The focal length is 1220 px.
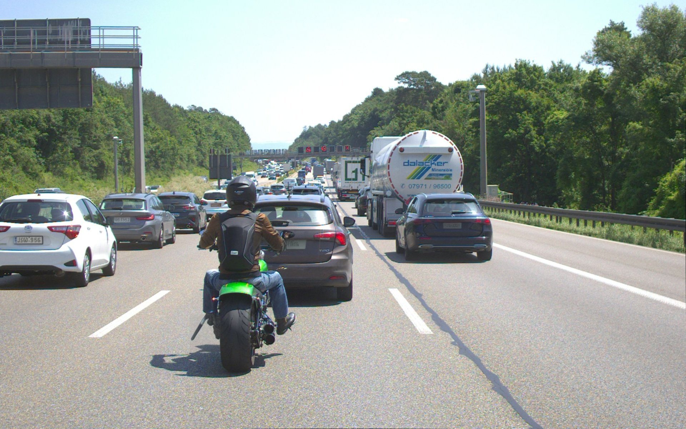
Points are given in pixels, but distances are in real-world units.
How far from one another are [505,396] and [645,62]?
68.3m

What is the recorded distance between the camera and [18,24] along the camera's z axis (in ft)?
182

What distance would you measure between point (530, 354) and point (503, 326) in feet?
8.27

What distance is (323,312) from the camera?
1546 cm

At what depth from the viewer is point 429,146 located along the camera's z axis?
37.6 m

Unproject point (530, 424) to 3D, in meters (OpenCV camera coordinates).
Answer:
(1.27, 1.43, 8.22)

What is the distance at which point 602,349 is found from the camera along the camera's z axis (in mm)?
12087

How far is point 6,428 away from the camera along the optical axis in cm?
795

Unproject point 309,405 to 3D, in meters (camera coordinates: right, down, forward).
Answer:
(-0.22, 1.40, 8.84)

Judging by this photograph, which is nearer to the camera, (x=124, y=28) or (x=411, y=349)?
(x=411, y=349)

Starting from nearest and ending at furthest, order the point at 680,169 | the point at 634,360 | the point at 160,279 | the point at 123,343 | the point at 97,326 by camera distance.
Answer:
the point at 634,360 → the point at 123,343 → the point at 97,326 → the point at 160,279 → the point at 680,169

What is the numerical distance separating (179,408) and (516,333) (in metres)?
5.54

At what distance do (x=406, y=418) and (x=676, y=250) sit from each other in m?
23.4

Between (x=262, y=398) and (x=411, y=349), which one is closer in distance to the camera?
(x=262, y=398)

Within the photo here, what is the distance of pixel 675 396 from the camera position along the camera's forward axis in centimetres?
922

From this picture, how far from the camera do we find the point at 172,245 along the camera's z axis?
107ft

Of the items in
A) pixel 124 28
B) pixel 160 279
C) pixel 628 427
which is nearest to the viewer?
pixel 628 427

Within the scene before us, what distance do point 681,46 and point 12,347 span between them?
68.1 meters

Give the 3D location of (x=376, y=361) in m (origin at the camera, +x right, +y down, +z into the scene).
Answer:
(0.33, 1.36, 11.14)

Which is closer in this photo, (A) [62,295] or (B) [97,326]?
(B) [97,326]

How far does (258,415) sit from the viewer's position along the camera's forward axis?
844 centimetres

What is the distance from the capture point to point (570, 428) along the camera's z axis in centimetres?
810

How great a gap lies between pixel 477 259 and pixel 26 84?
33.6 meters
